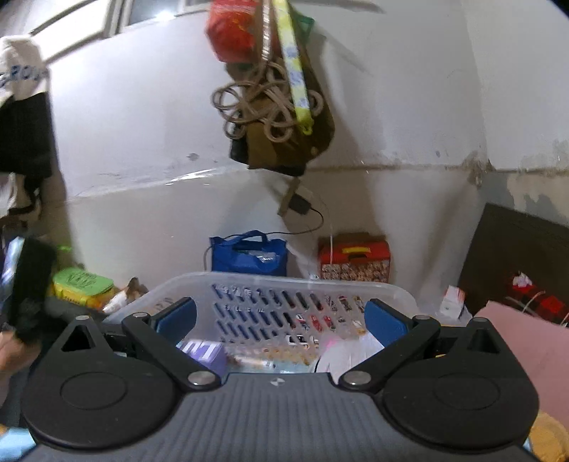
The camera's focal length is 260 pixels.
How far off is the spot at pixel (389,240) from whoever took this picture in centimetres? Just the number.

95.1

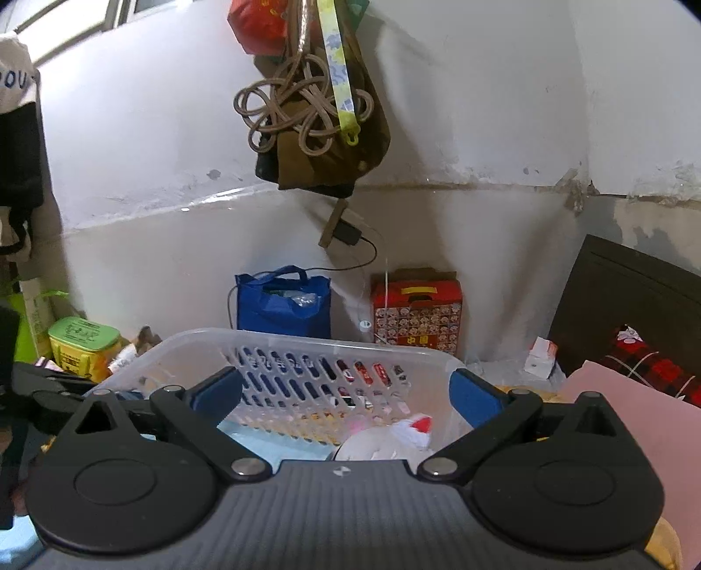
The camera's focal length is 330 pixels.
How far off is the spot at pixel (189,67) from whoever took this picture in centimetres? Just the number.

68.7

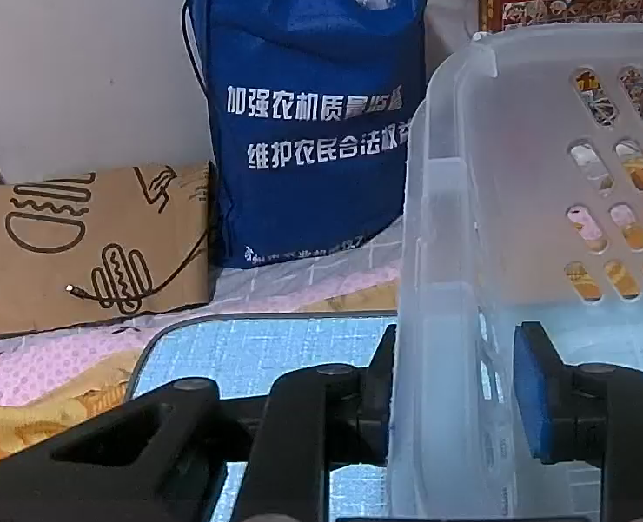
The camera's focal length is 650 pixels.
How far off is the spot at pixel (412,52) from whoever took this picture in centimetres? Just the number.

66.1

